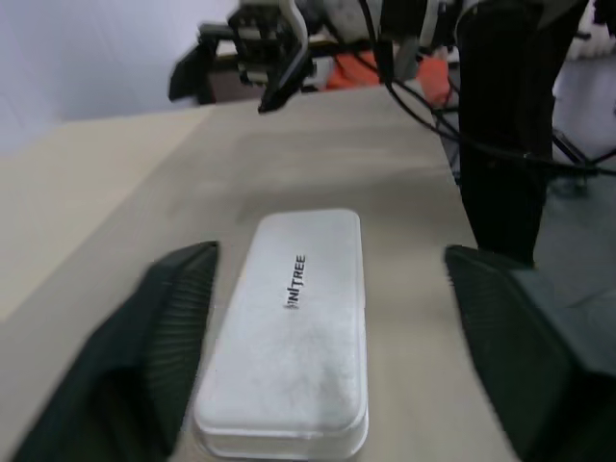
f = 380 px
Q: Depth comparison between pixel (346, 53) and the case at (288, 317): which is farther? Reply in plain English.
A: The farther one is pixel (346, 53).
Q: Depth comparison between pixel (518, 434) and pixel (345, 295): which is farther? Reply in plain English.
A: The farther one is pixel (345, 295).
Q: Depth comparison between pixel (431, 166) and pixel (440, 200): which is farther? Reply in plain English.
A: The farther one is pixel (431, 166).
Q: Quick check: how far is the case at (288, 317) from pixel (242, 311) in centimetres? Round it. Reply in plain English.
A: Around 3 cm.
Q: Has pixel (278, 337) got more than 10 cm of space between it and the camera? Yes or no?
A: yes
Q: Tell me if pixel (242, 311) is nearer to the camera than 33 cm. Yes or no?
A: yes
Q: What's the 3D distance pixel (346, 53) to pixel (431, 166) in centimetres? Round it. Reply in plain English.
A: I'd say 16 cm.
